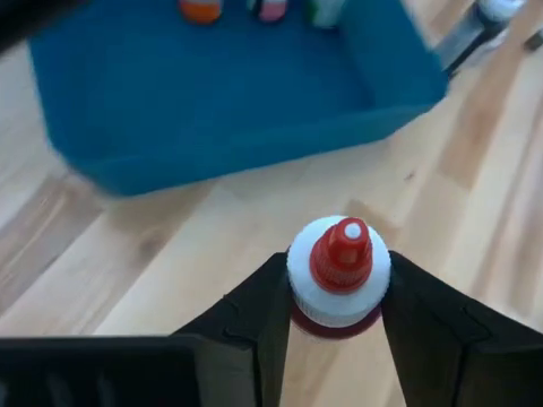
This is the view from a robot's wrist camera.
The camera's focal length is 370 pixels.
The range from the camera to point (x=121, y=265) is 9.2 in.
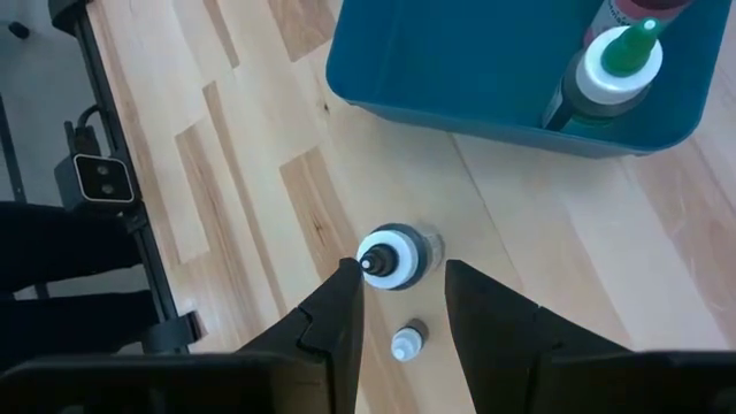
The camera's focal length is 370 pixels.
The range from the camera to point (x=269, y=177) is 12.1 in.
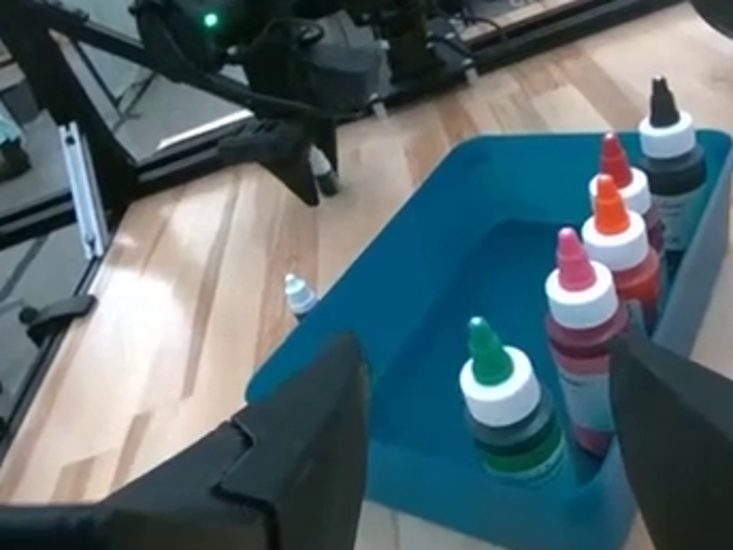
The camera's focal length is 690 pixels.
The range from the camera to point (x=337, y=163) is 26.1 in.
